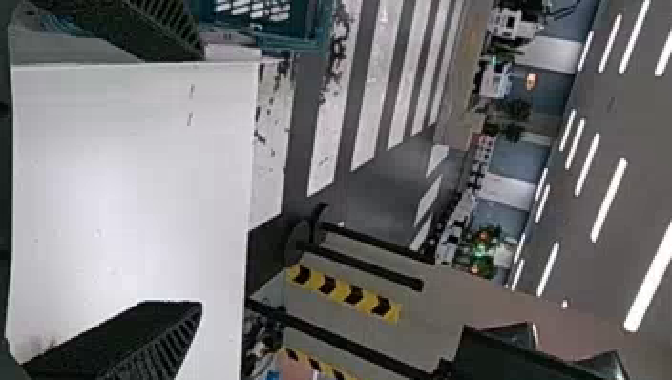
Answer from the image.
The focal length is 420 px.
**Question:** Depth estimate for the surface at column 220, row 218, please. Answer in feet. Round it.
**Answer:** I'd estimate 2 feet.

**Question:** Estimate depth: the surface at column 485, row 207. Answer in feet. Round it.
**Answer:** The camera is 48 feet from the surface at column 485, row 207.

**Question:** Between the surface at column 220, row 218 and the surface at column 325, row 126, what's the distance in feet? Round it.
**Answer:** Approximately 7 feet.

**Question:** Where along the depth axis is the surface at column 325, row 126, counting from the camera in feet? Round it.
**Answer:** I'd estimate 9 feet.

